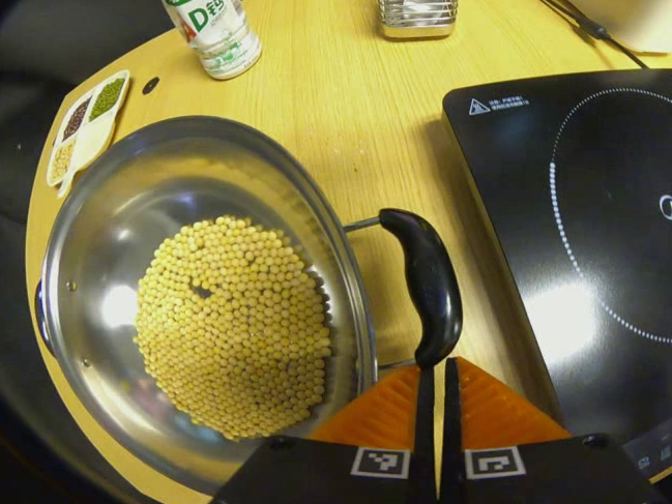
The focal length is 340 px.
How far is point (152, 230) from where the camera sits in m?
0.26

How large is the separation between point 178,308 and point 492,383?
0.23 m

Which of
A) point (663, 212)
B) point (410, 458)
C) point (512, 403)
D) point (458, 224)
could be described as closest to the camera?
point (410, 458)

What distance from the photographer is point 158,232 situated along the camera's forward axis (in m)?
0.26

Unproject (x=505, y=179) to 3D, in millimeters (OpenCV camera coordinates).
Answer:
(86, -42, 149)

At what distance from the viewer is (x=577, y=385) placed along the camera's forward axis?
0.391 ft

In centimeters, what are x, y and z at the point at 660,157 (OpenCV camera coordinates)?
(19.3, -6.1, 12.1)

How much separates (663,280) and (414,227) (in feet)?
0.47

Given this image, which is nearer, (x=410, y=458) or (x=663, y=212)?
(x=410, y=458)

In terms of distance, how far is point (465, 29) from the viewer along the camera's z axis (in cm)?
24.2

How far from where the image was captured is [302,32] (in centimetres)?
29.4

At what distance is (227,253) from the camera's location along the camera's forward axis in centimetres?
24.2

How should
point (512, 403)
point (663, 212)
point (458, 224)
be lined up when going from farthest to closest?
point (458, 224) → point (663, 212) → point (512, 403)

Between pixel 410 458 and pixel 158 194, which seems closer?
pixel 410 458

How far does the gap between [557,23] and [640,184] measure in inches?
10.53

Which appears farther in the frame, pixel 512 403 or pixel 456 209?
pixel 456 209

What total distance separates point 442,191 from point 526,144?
7.2 cm

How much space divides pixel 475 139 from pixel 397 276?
0.11 metres

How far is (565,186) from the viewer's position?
139mm

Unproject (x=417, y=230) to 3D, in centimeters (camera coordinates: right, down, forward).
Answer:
(3.4, -1.0, 13.4)

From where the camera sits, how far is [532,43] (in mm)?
219

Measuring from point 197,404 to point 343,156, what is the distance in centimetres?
24.8

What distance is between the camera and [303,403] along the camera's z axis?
19.9 centimetres
